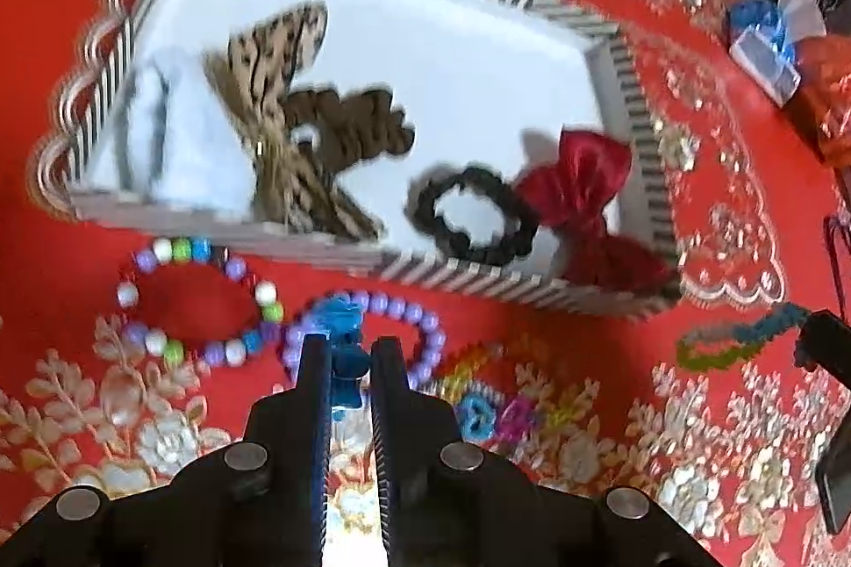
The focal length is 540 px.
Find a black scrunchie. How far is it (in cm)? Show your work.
Pixel: (521, 224)
Endpoints: (433, 177), (514, 259)
Size in the image = sqrt((514 - 433)^2 + (259 - 177)^2) = 115 px
True size: about 6.2 cm
Depth = focal length * true size / size in the image = 540 * 6.2 / 115 = 29.1 cm
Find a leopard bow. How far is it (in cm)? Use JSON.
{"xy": [263, 61], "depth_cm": 26.3}
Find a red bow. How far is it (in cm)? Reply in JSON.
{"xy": [570, 192], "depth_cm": 29.9}
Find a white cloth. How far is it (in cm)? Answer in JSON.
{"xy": [185, 156], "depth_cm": 21.8}
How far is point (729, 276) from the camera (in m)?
0.340
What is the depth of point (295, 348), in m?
0.236
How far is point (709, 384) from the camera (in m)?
0.293
